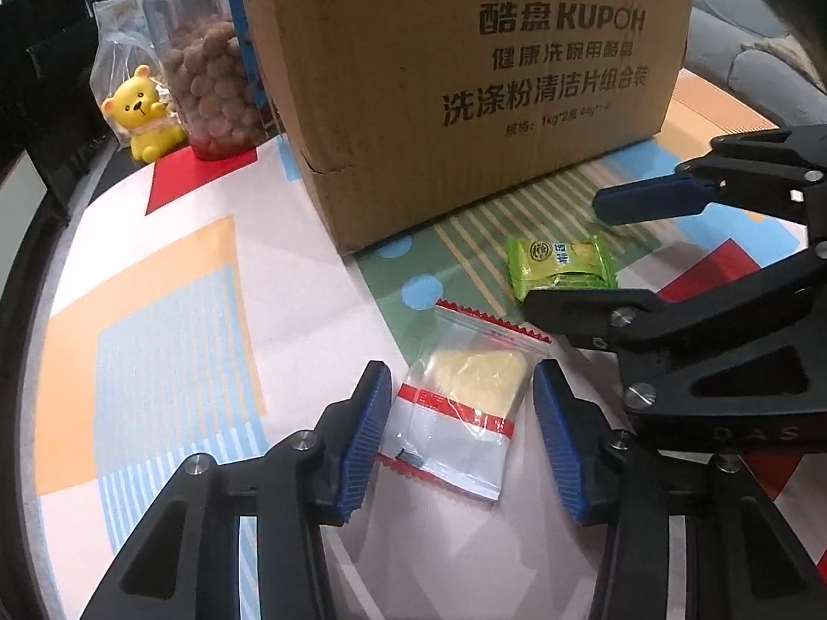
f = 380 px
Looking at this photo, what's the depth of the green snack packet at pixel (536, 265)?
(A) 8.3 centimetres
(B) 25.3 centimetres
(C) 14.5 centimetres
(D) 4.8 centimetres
C
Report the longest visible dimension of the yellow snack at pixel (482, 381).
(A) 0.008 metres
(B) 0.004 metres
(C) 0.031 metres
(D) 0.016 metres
C
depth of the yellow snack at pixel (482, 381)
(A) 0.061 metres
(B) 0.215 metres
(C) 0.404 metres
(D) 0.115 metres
D
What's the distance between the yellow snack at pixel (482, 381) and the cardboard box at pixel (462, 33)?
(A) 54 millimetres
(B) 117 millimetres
B
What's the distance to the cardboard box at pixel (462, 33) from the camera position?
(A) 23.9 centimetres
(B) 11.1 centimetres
B
